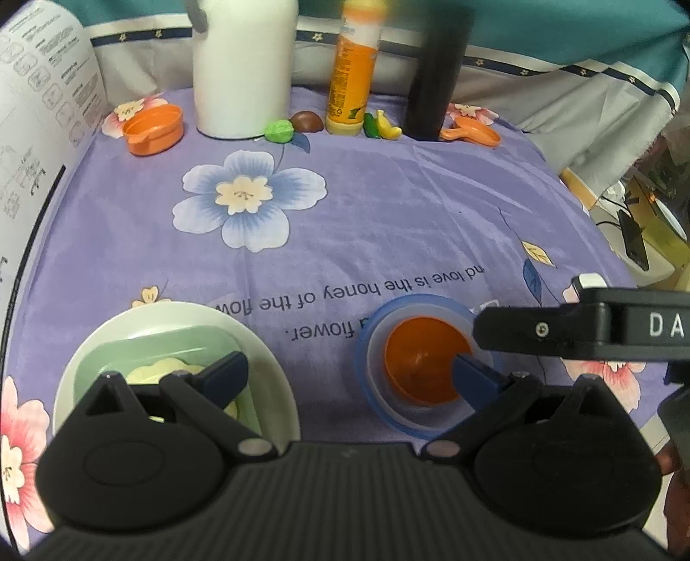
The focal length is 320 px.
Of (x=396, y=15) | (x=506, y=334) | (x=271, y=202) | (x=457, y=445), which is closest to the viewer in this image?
(x=457, y=445)

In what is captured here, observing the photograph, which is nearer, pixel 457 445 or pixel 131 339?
pixel 457 445

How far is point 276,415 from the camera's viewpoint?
7.30 inches

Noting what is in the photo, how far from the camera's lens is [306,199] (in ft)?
1.10

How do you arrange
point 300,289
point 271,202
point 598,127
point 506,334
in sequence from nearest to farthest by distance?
point 506,334 → point 300,289 → point 271,202 → point 598,127

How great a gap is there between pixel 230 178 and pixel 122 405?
1.040 feet

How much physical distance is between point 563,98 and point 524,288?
0.53m

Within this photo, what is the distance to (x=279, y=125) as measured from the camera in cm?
37.8

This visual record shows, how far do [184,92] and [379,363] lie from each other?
0.54 m

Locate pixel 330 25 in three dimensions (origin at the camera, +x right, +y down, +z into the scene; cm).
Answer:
(-2.6, -40.1, 39.5)

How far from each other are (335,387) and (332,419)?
0.077 ft

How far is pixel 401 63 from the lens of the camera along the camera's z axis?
1.440 ft

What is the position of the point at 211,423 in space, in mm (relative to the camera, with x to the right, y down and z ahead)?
(-34, 36, 68)

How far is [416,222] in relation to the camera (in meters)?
0.34

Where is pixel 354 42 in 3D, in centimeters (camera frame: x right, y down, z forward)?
(0.9, -28.6, 31.4)

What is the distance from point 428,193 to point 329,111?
183 mm

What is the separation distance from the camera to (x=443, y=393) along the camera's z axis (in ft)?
0.62

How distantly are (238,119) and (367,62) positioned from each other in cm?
18.4

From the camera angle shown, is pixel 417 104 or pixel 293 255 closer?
pixel 293 255

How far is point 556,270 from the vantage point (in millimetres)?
328

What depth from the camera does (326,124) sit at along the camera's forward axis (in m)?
0.43

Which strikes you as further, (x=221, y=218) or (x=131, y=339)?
(x=221, y=218)

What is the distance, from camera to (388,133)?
43.4cm
